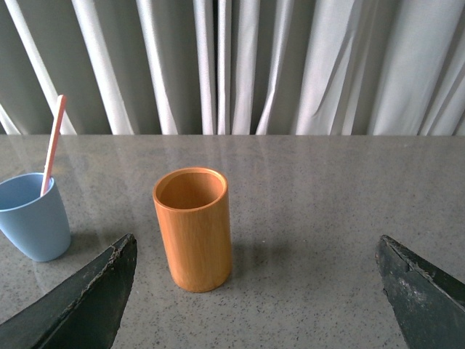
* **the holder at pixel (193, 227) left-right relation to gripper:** left
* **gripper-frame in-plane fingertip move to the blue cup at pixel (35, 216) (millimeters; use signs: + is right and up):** (-244, -142)
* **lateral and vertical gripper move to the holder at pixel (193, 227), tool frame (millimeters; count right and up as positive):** (-47, -118)
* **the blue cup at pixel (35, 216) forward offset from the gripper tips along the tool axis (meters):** 0.197
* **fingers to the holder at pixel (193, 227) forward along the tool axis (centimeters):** 14.9
